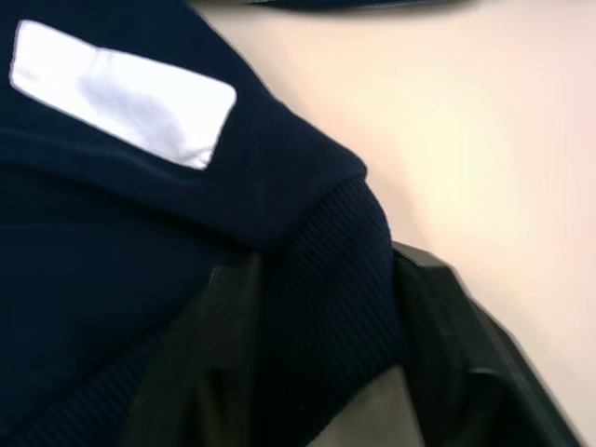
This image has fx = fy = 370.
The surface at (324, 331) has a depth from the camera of 2.9 inches.
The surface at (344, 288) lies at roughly 2.9 inches from the camera.
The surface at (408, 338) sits 2.7 inches from the camera.
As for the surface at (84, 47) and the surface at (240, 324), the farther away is the surface at (84, 47).
